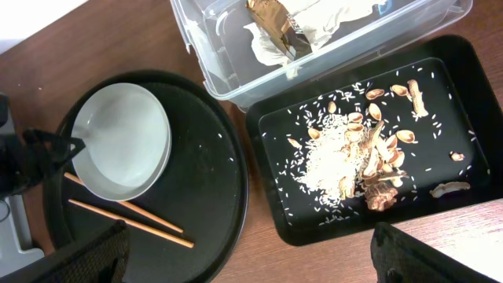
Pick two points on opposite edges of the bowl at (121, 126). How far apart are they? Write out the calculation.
Actual size ≈ 18.7 cm
Edge pixels: (118, 83), (124, 199)
Size in the image = √((124 − 118)² + (199 − 83)²) = 116 px
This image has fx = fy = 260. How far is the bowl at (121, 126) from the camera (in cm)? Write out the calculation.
Depth = focal length × actual size ÷ size in the image = 260 × 18.7 ÷ 116 = 41.9 cm
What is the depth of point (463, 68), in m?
0.296
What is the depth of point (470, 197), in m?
0.288
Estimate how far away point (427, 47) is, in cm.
30.7
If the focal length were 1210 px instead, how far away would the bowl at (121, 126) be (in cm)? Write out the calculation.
Depth = focal length × actual size ÷ size in the image = 1210 × 18.7 ÷ 116 = 195.1 cm
